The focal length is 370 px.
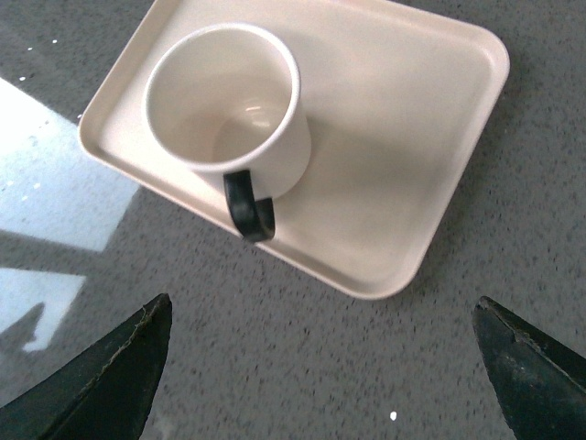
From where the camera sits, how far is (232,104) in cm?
28.4

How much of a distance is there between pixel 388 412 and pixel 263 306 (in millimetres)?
107

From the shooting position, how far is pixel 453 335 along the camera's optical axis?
23.5 cm

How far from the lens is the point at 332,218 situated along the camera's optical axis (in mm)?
266

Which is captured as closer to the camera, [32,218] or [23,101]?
[32,218]

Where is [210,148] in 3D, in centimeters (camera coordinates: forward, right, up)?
(28.8, -6.6, 5.9)

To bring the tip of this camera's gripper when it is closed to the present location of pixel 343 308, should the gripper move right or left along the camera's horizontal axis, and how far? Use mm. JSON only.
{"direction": "right", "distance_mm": 27}

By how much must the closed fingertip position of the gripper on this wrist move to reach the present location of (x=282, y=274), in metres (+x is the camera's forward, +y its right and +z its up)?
(0.163, -0.016, -0.014)

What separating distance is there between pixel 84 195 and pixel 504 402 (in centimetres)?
32.6

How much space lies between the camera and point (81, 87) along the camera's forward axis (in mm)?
338

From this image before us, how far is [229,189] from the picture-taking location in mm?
202

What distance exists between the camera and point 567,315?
0.226 m

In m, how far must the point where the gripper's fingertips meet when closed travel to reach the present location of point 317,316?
0.158

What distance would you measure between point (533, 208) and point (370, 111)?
0.438 ft

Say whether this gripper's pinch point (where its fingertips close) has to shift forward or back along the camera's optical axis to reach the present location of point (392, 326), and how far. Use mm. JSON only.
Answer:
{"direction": "forward", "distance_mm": 142}

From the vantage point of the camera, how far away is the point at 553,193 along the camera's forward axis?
0.245 m

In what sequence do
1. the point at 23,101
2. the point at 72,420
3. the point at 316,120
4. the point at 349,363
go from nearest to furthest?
1. the point at 72,420
2. the point at 349,363
3. the point at 316,120
4. the point at 23,101

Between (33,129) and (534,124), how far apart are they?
42.2 centimetres

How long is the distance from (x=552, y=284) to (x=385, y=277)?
0.105 meters

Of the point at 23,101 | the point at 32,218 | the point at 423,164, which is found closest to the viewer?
the point at 423,164

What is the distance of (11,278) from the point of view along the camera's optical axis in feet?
0.992

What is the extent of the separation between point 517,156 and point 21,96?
1.433ft

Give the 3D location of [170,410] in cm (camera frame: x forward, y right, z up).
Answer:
(25.4, -8.6, -13.1)

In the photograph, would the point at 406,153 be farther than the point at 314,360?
Yes

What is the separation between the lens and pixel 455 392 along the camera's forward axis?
0.227 metres

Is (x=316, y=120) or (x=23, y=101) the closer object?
(x=316, y=120)

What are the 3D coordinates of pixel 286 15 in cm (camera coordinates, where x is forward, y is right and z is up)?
(31.5, -0.6, 18.2)
